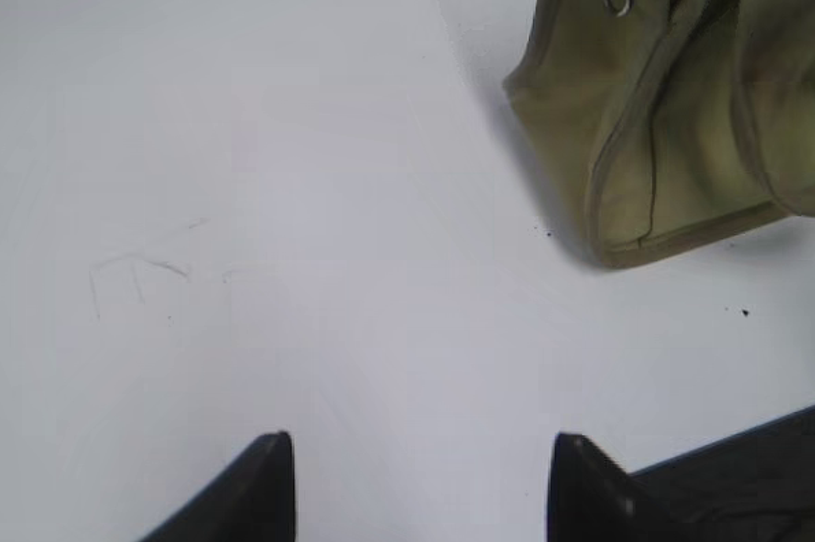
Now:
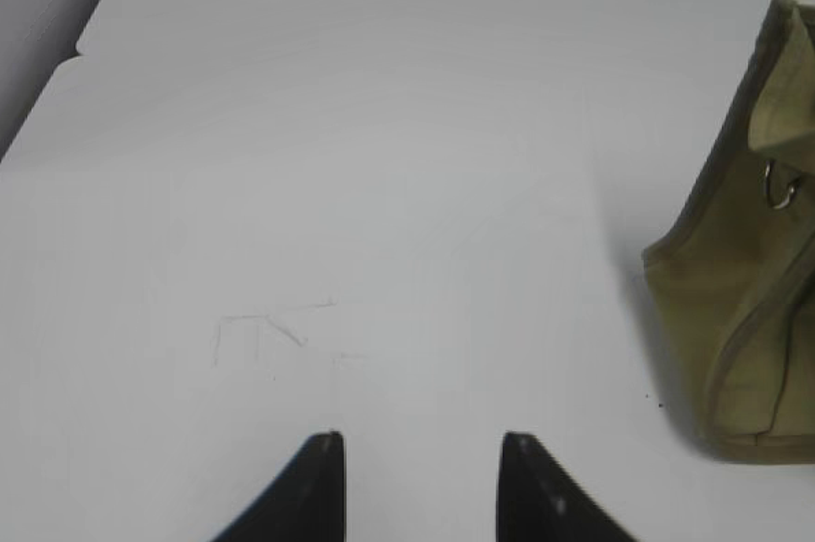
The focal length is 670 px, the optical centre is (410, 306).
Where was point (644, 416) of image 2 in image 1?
[536, 248]
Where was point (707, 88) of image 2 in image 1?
out of view
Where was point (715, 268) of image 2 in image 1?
[574, 84]
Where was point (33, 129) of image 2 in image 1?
out of view
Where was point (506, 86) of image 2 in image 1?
out of view
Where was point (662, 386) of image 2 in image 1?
[547, 214]
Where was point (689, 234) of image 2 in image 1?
[543, 53]
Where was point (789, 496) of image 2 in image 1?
[675, 286]
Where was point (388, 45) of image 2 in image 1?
out of view
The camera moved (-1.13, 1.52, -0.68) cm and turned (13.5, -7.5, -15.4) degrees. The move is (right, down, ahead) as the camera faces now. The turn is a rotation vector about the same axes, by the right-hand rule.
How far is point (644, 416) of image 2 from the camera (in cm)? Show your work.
Match in image 1: (536, 248)
Lens distortion: small
Corrected for the turn = (536, 248) rotated by (-13.5, 7.5, 15.4) degrees = (621, 456)
Disparity in y = 456 - 416 = 40 px
Pixels from centre = 456 - 306 = 150 px
Depth = (focal length · move down - pixels from centre · move ahead) / disparity = (670 · 1.52 - 150 · (-0.68)) / 40 = (1018.4 - (-102)) / 40 = 1120.4 / 40 = 28.0 cm
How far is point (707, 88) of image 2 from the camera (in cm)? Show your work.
Match in image 1: out of view, so can't triangulate
Depth by eye ≈ 45.3 cm
